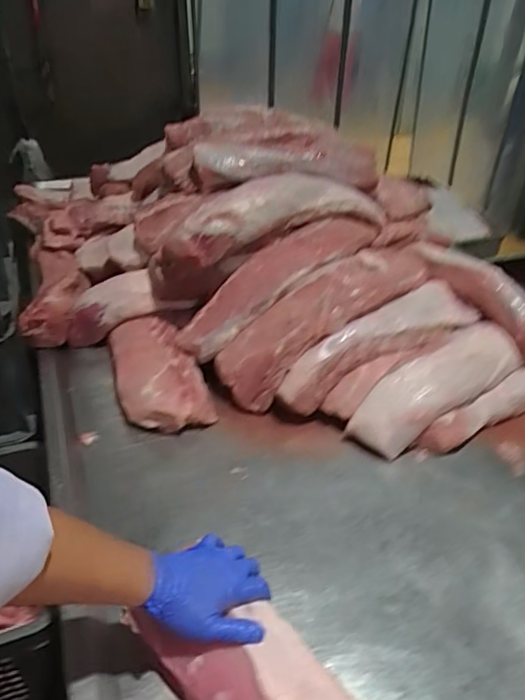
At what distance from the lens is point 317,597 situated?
2.066ft

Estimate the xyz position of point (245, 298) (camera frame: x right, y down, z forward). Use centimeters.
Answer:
(-3.1, -9.3, 93.4)

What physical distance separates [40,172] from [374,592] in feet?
6.808

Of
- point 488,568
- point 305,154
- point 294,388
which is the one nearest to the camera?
point 488,568

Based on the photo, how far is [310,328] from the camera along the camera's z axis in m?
0.894

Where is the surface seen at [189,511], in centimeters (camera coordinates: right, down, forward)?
(-10.1, 22.2, 71.2)

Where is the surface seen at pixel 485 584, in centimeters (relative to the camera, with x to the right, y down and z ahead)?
(28.2, 29.6, 65.5)

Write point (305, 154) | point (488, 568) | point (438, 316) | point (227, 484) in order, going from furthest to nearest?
point (305, 154) → point (438, 316) → point (227, 484) → point (488, 568)

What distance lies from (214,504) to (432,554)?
30.1cm

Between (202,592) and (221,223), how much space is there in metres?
0.638

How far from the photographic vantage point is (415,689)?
55.1 cm

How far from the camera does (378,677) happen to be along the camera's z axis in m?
0.559

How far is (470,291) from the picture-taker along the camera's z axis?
39.78 inches

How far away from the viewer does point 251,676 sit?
505 mm

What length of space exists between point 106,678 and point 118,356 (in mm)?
543

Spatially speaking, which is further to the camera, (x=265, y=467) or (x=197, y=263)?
(x=197, y=263)

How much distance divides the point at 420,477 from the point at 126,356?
543 mm

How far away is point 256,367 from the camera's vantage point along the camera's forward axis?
2.909ft

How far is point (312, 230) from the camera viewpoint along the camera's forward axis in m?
1.025

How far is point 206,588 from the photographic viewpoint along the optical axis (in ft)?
1.758

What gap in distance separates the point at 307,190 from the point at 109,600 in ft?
2.759

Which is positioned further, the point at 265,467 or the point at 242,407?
the point at 242,407

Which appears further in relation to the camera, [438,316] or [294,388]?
[438,316]
